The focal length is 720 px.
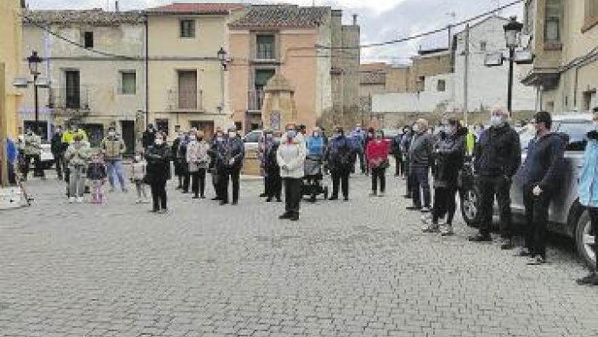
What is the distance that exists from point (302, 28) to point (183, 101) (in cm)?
841

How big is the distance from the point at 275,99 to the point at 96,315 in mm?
17192

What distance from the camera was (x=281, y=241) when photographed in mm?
10234

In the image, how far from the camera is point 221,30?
42938 mm

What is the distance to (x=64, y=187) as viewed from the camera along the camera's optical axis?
65.4ft

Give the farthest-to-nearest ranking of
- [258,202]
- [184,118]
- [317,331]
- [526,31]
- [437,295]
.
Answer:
[184,118] > [526,31] > [258,202] > [437,295] > [317,331]

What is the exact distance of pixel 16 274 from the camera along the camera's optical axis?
802 centimetres

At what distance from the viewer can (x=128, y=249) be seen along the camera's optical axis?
9586 mm

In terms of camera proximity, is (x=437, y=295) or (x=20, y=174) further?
(x=20, y=174)

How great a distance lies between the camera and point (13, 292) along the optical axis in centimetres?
719

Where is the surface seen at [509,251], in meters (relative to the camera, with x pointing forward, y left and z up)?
(9.37, -2.75, -1.08)

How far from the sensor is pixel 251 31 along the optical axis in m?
43.6

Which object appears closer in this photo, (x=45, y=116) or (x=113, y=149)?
(x=113, y=149)

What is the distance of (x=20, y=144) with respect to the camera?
22.2 m

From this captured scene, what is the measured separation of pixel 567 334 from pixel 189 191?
46.6 feet

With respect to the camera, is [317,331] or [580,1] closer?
[317,331]

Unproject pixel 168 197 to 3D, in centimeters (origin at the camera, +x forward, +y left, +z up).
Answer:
(1744, 317, -69)

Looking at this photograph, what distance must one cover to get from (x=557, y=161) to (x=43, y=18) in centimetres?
4090

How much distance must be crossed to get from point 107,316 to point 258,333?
4.64 ft

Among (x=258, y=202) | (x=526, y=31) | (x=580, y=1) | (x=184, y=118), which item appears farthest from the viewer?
(x=184, y=118)

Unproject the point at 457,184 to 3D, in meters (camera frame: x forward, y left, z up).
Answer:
(11.10, -2.45, -0.25)

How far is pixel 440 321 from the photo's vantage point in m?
6.10

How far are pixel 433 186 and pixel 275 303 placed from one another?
17.6 ft
